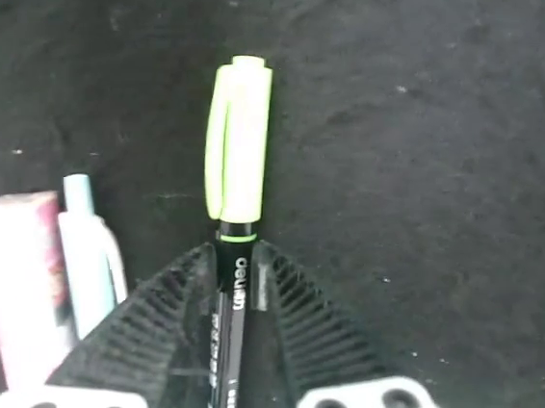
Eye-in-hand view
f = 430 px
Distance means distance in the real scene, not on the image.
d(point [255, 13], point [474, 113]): 0.06 m.
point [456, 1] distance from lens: 0.11 m.
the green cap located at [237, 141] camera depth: 0.12 m.
